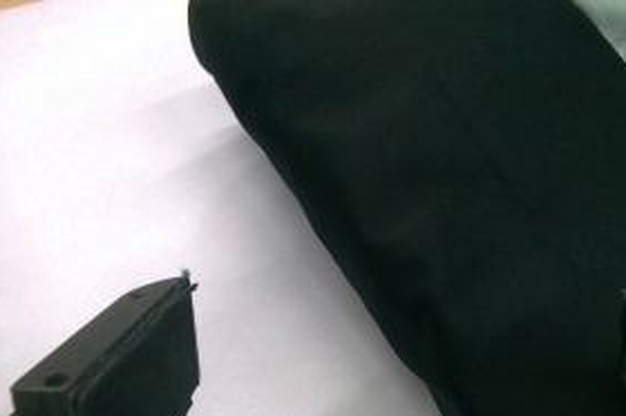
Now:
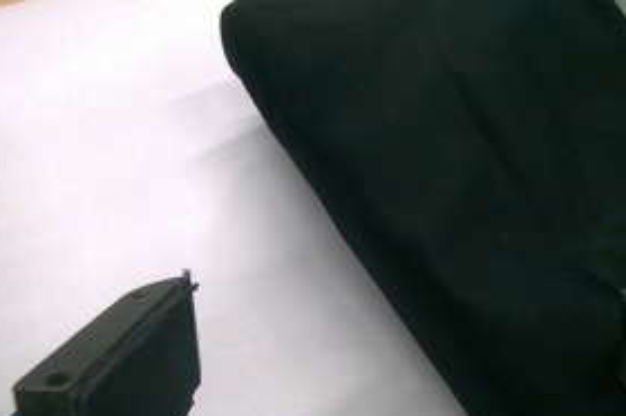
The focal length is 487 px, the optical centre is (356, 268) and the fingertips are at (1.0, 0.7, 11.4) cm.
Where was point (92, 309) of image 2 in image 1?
[62, 324]
